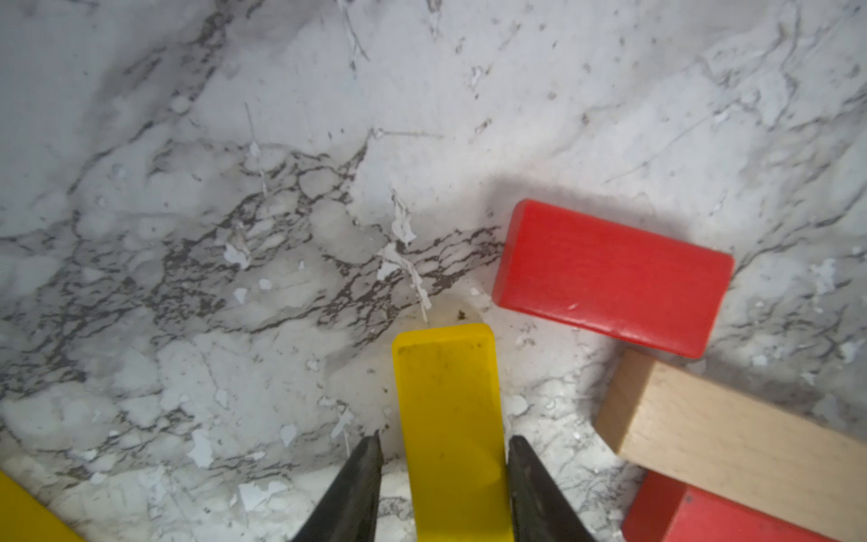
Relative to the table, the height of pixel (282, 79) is 0.0 inches.
